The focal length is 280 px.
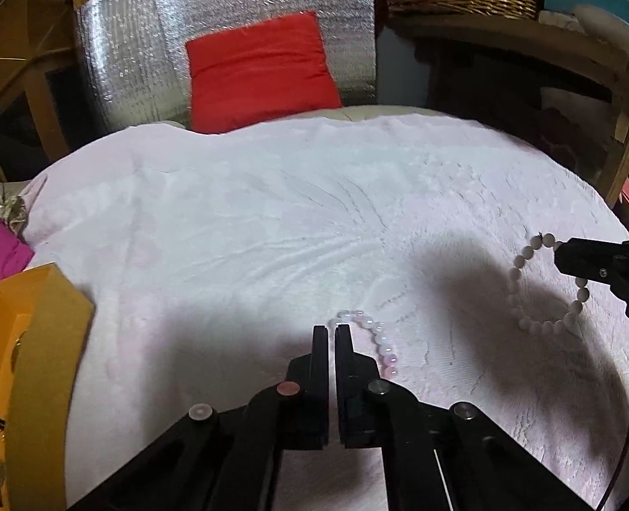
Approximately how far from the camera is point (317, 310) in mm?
179

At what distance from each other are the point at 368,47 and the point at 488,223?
2.757 feet

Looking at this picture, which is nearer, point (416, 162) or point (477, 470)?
point (477, 470)

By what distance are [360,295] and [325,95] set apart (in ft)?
2.163

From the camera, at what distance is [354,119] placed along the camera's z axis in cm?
52.8

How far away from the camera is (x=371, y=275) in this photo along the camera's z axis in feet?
0.642

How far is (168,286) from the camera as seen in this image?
211 millimetres

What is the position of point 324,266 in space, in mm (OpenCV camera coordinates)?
(8, 8, 206)

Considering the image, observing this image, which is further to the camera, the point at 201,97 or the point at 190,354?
the point at 201,97

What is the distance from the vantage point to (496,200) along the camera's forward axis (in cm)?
25.6

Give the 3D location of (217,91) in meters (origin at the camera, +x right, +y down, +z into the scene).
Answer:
(-0.260, -0.435, 0.618)

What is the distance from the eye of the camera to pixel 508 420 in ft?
0.355

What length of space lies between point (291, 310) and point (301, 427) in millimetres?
116

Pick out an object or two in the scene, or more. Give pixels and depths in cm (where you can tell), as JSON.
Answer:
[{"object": "orange box", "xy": [22, 358]}, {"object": "white towel", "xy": [258, 231], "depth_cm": 24.6}]

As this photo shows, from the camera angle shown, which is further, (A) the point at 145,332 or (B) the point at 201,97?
(B) the point at 201,97

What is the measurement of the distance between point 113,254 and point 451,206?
37.0 cm

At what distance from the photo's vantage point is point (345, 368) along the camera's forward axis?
93 millimetres

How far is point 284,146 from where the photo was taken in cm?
39.1
